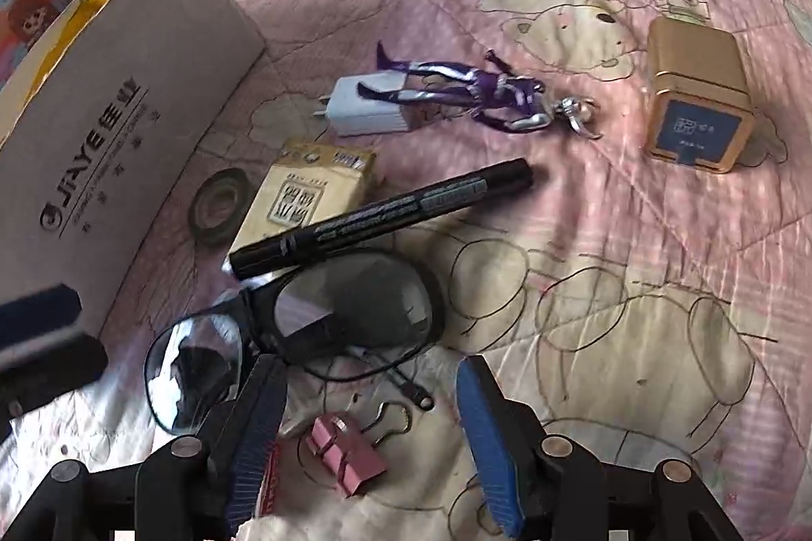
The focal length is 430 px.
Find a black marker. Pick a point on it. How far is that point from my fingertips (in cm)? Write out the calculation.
Where the fingertips would meet: pixel (373, 372), depth ≈ 12.9 cm
Black marker: pixel (307, 243), depth ≈ 16.9 cm
Ahead = object depth - fingertip depth = 16.9 - 12.9 = 4.0 cm
Right of the fingertips ≈ -2.6 cm
Down from the fingertips ≈ -4.1 cm
Straight-line distance = √(ahead² + right² + down²) = √(4.0² + (-2.6)² + (-4.1)²) = 6.3 cm
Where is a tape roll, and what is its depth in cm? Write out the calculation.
Pixel: (218, 209)
Edges: (201, 244), (239, 168)
Apparent span = √((239 - 201)² + (244 - 168)²) = 85 px
True span ≈ 5.0 cm
Depth = focal length × true span / apparent span = 430 × 5.0 / 85 = 25.3 cm
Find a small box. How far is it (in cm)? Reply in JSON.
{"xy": [699, 106], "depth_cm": 12.2}
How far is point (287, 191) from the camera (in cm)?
19.4
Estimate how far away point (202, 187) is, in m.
0.248
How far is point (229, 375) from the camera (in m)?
0.164
